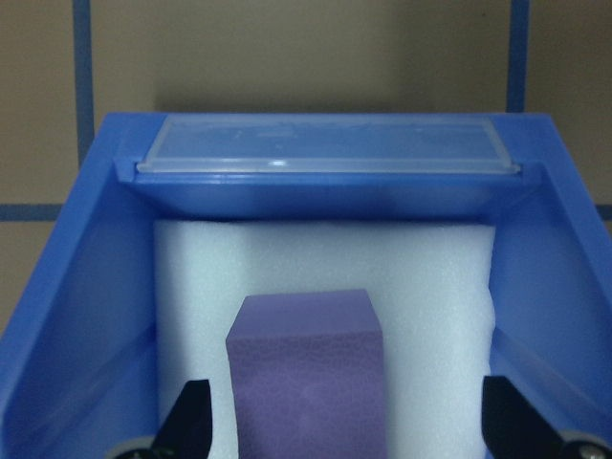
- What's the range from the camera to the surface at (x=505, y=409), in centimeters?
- 12 centimeters
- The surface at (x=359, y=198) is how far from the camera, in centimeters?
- 21 centimeters
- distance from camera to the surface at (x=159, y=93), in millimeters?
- 252 millimeters
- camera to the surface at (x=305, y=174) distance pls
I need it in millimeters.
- 191 millimeters
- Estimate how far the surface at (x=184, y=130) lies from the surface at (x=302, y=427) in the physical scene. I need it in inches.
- 6 inches
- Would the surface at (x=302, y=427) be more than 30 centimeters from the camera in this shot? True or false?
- false
